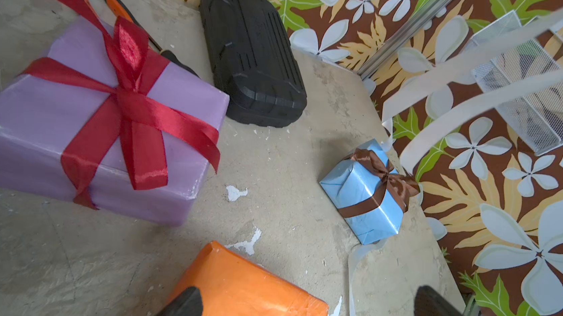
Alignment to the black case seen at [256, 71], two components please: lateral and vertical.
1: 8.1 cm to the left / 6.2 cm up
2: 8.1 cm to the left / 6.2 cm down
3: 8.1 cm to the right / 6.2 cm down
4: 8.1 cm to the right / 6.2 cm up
1: 8.1 cm to the left / 6.2 cm up
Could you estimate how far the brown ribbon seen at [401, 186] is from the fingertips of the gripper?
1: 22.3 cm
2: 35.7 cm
2: 35.7 cm
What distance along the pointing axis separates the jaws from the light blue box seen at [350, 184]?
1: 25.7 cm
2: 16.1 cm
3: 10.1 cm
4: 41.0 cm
1: 25.7 cm
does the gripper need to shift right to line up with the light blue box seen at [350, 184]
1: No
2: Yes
2: Yes
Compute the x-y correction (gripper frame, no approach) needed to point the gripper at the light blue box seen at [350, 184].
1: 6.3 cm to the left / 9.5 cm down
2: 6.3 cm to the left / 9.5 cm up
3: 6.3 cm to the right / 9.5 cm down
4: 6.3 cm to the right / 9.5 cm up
3: 6.3 cm to the right / 9.5 cm down
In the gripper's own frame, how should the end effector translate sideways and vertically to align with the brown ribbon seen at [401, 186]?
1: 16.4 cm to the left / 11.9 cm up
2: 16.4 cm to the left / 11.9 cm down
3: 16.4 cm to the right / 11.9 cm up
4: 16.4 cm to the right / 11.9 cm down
4: 16.4 cm to the right / 11.9 cm down
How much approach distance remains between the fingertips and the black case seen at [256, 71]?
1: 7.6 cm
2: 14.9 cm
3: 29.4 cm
3: 29.4 cm
